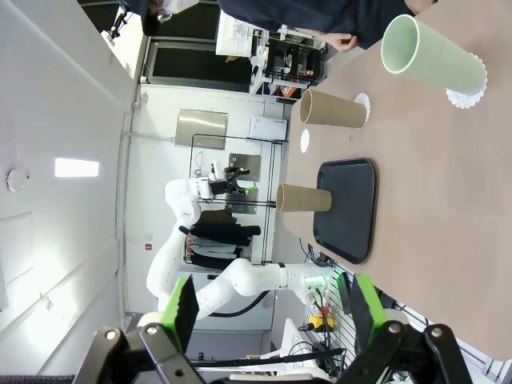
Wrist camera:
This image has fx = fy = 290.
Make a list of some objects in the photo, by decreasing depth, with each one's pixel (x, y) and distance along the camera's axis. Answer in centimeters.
white paper doily: [305, 136], 113.3 cm
yellow plastic object: [317, 322], 105.5 cm
brown paper cup: [290, 198], 81.7 cm
black tray: [346, 230], 75.9 cm
white paper doily: [362, 98], 69.2 cm
brown paper cup: [316, 107], 63.3 cm
white paper doily: [462, 101], 36.8 cm
light green cup: [410, 48], 34.5 cm

